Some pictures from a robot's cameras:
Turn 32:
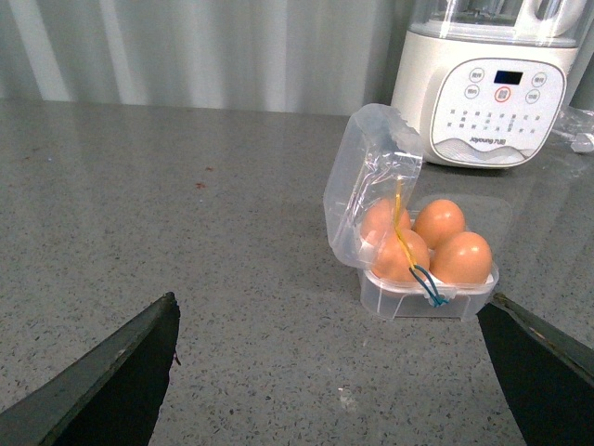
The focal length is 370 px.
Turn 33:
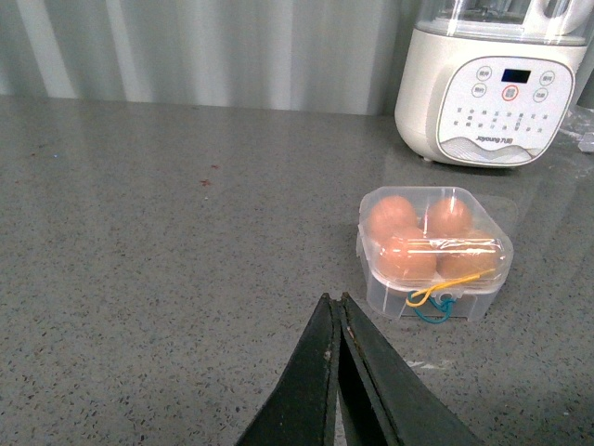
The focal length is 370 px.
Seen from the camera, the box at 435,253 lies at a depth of 10 inches.
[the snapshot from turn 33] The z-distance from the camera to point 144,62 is 27 inches.
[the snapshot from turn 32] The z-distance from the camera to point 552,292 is 12 inches.
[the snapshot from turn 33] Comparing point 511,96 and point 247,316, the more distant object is point 511,96.
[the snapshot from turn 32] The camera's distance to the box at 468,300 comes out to 10 inches.
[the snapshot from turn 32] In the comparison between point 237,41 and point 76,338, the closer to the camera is point 76,338.
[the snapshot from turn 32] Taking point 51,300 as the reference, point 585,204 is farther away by 7 inches.
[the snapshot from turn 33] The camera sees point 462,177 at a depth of 20 inches.
